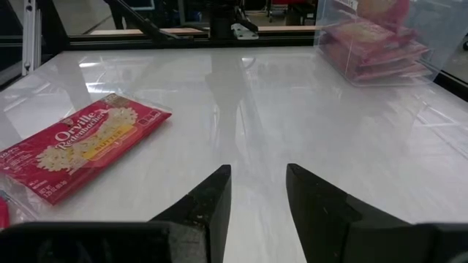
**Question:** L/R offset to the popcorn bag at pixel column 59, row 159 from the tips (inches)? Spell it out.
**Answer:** seven inches to the left

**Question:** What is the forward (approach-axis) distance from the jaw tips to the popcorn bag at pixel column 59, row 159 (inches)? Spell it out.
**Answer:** four inches

